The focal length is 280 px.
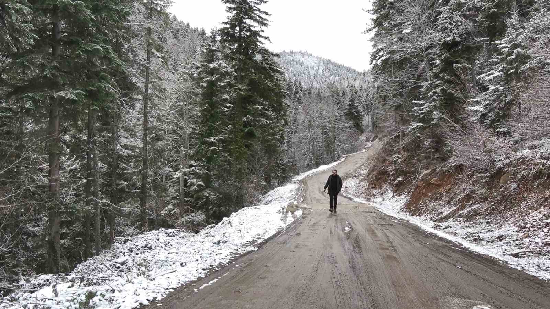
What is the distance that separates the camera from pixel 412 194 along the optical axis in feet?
46.7

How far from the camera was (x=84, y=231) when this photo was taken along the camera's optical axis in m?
16.0

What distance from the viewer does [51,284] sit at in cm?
492

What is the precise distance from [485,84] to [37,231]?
2089 cm

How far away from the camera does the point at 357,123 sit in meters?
62.5

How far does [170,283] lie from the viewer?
4.68 metres

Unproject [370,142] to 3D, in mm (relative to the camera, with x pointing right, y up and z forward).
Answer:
(20081, 2415, 58375)

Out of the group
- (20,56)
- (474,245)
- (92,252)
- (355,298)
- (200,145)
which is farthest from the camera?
(200,145)

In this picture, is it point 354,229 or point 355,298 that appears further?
point 354,229

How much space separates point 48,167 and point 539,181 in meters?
15.5

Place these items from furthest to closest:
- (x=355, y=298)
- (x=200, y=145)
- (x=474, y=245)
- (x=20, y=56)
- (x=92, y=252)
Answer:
(x=200, y=145)
(x=92, y=252)
(x=20, y=56)
(x=474, y=245)
(x=355, y=298)

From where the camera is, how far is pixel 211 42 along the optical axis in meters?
19.4

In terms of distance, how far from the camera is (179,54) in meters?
25.8

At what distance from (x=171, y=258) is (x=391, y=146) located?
1960cm

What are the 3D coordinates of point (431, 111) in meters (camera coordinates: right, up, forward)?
(8.01, 2.18, 14.20)

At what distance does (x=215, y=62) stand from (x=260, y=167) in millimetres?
9758

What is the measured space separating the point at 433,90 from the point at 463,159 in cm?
457

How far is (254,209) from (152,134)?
905 cm

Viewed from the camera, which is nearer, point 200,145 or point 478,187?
point 478,187

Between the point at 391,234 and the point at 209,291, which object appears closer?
the point at 209,291

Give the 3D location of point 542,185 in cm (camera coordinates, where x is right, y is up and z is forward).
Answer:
(737, -86, 768)

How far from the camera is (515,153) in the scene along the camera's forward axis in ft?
30.0

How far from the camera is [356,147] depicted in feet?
209
